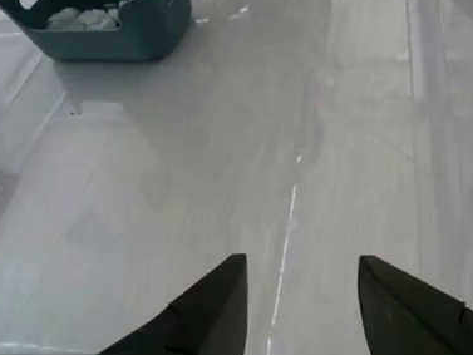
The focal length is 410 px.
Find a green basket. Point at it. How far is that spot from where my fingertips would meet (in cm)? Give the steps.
Where the fingertips would meet: at (304, 273), depth ≈ 11.0 cm
Green basket: at (156, 16), depth ≈ 31.7 cm
Forward = object depth - fingertip depth = 31.7 - 11.0 = 20.7 cm
Right of the fingertips ≈ -9.7 cm
Down from the fingertips ≈ -16.4 cm
Straight-line distance = sqrt(forward^2 + right^2 + down^2) = sqrt(20.7^2 + (-9.7)^2 + (-16.4)^2) = 28.1 cm
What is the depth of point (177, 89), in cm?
32.1
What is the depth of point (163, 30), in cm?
33.0
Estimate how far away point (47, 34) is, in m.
0.338
